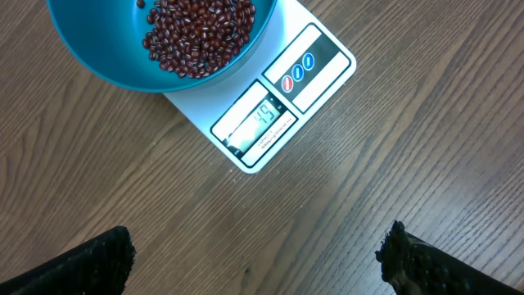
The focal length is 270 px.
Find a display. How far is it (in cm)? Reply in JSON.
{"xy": [264, 115], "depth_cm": 25.4}
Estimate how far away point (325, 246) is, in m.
0.264
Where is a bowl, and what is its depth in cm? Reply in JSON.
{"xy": [102, 29], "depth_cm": 22.2}
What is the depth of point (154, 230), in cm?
28.1
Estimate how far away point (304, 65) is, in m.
0.250
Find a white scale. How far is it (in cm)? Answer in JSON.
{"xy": [250, 109], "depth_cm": 25.4}
